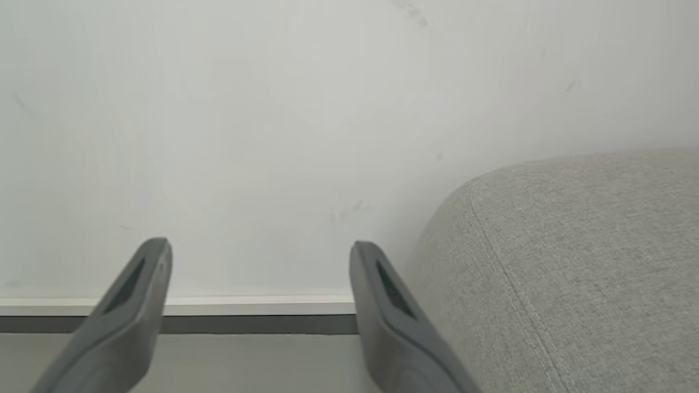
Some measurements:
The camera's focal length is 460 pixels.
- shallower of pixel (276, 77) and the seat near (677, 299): seat near (677, 299)
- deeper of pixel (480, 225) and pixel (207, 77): pixel (207, 77)
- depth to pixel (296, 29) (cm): 44.9
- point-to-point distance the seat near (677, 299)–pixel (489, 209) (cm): 12.9
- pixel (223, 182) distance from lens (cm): 52.8
